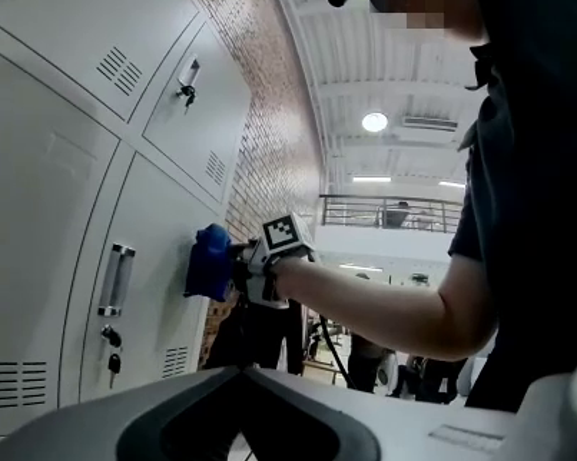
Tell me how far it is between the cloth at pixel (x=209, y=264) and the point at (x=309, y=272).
My estimate is 0.18 m.

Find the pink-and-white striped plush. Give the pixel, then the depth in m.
I can't tell, because I don't see any pink-and-white striped plush.

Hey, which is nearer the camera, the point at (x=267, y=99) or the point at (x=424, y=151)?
The point at (x=267, y=99), by the look of it.

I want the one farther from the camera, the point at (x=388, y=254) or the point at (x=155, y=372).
The point at (x=388, y=254) is the more distant one.

